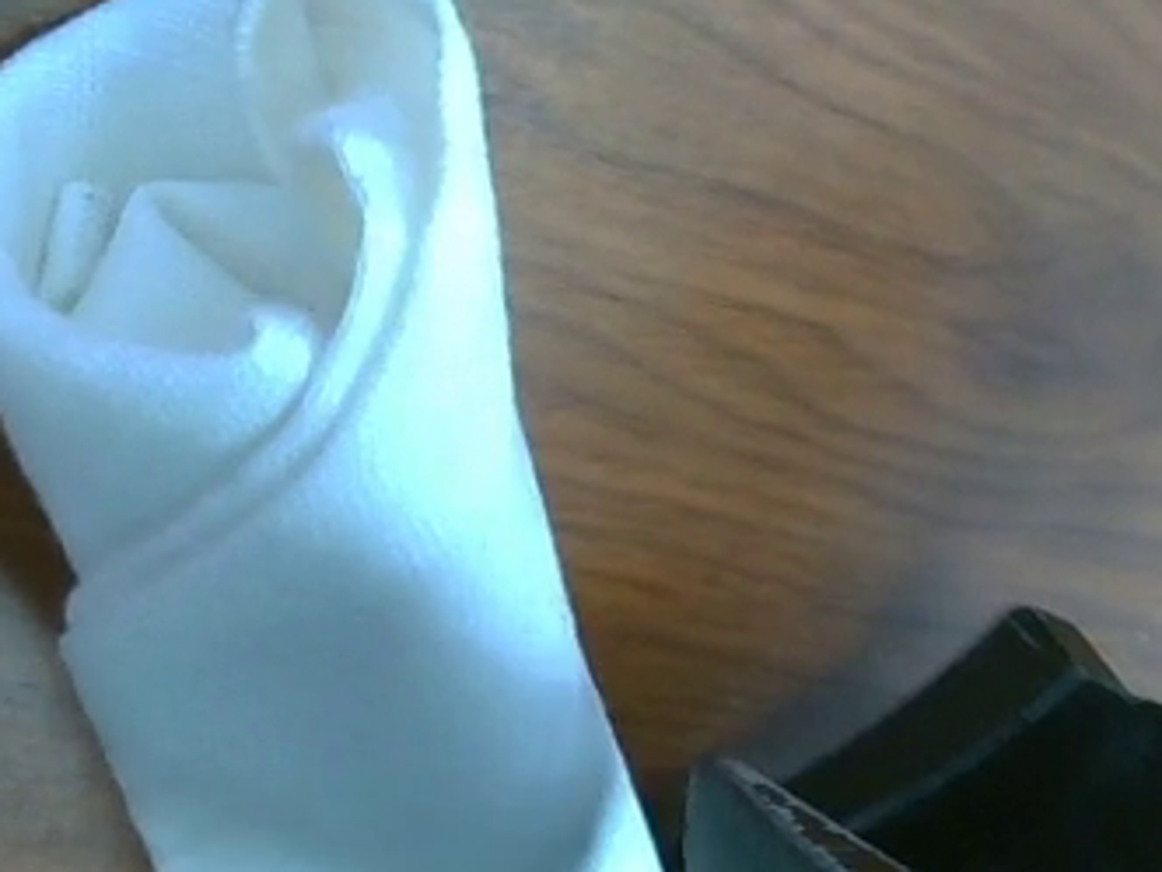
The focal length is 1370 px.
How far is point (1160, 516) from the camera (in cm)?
25.2
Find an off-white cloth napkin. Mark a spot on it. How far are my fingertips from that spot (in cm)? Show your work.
Where the fingertips would meet: pixel (325, 787), depth ≈ 14.8 cm
Off-white cloth napkin: pixel (211, 208), depth ≈ 12.3 cm
Forward = object depth − fingertip depth = 12.3 − 14.8 = -2.5 cm
Right of the fingertips ≈ -0.9 cm
Down from the fingertips ≈ -5.6 cm
Distance = √(forward² + right² + down²) = √((-2.5)² + (-0.9)² + (-5.6)²) = 6.2 cm
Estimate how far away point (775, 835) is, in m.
0.117
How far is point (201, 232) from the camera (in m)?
0.123
